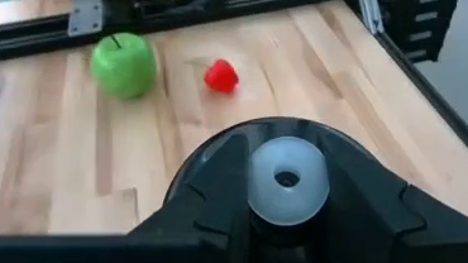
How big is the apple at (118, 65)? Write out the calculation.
Actual size ~ 7.7 cm
Edges: (91, 65), (156, 65)
Apparent size = 156 - 91 = 65 px
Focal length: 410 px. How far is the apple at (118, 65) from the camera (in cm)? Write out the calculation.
Depth = focal length * actual size / apparent size = 410 * 7.7 / 65 = 48.6 cm
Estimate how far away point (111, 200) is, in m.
0.42
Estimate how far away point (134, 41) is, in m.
0.51
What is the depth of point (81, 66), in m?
0.59
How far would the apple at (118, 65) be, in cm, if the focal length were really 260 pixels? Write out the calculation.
Depth = focal length * actual size / apparent size = 260 * 7.7 / 65 = 30.8 cm
